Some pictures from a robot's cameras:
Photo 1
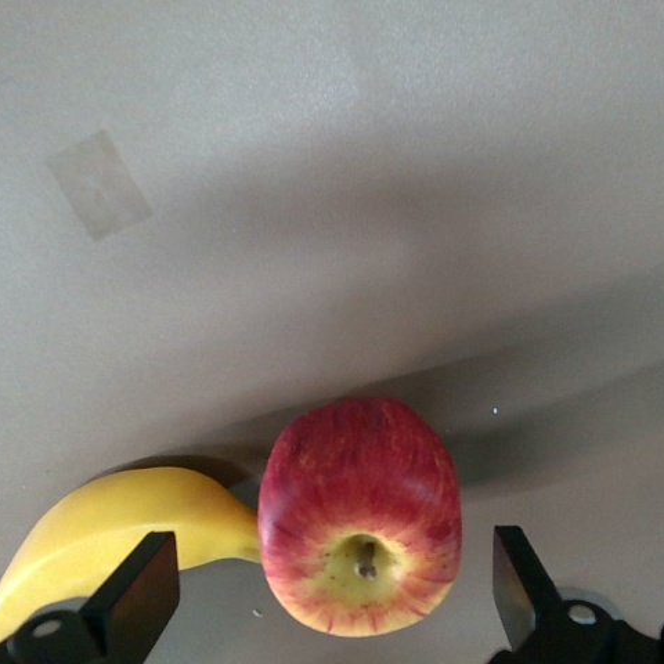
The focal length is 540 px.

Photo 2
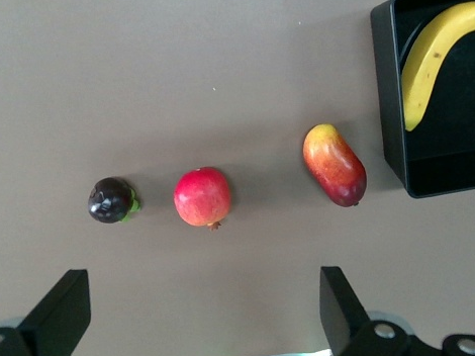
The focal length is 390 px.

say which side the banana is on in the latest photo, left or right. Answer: right
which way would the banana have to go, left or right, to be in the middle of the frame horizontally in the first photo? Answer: right
